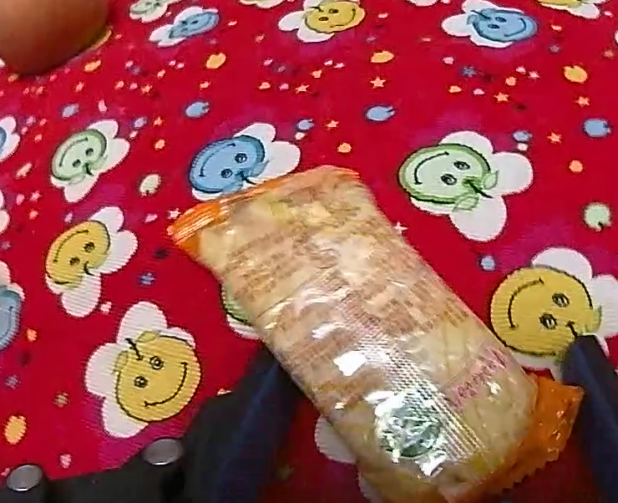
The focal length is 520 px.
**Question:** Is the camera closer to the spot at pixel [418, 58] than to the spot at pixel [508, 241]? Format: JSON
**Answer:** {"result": false}

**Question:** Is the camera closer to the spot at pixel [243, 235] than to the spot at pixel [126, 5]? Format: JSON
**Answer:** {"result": true}

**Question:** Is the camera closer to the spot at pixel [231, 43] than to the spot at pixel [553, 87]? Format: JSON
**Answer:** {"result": false}

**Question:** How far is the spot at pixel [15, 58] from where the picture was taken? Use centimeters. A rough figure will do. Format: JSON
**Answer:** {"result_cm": 23}

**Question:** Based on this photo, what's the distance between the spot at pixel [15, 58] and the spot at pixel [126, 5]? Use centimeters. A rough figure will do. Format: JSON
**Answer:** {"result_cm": 7}

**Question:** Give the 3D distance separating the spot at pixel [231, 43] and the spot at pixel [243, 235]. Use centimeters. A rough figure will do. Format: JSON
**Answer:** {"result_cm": 12}

